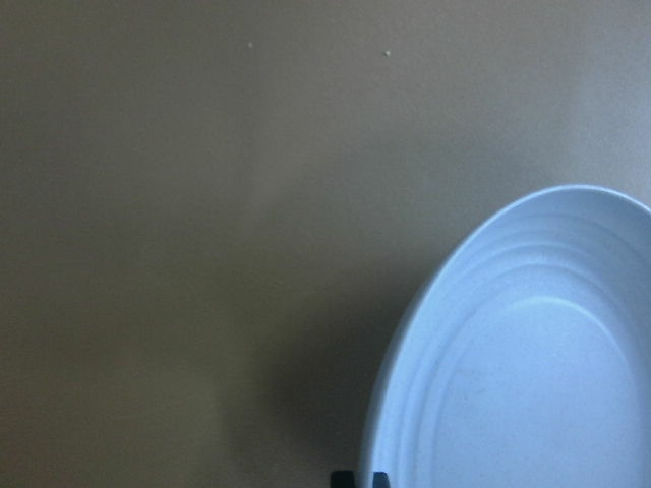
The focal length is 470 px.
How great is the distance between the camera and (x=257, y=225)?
0.21 meters

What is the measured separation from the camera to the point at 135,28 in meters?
0.19

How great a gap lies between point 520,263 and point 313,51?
5.37 inches

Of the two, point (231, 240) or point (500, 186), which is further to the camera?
point (500, 186)

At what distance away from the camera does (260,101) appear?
0.21m

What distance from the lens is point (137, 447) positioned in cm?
18.9

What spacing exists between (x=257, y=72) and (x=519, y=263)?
0.15m

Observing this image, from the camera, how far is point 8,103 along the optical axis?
0.584 ft

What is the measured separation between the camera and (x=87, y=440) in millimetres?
184

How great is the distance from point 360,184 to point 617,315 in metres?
0.15

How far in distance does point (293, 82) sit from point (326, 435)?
0.16m

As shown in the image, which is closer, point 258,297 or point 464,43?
point 258,297

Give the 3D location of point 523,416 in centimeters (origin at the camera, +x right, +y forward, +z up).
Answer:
(9.5, 22.9, -8.2)

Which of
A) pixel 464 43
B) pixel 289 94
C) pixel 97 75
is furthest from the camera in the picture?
pixel 464 43

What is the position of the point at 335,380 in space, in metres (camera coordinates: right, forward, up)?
(0.004, 0.215, -0.061)

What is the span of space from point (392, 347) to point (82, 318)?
0.403ft

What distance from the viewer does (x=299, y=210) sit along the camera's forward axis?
212mm

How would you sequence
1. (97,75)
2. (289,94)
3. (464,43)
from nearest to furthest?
1. (97,75)
2. (289,94)
3. (464,43)

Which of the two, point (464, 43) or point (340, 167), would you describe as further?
point (464, 43)

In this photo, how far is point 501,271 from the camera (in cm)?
21.7

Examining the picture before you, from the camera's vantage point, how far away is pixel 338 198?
0.713 feet

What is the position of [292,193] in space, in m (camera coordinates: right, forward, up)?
(-0.015, 0.211, 0.024)

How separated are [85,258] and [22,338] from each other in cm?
3.7
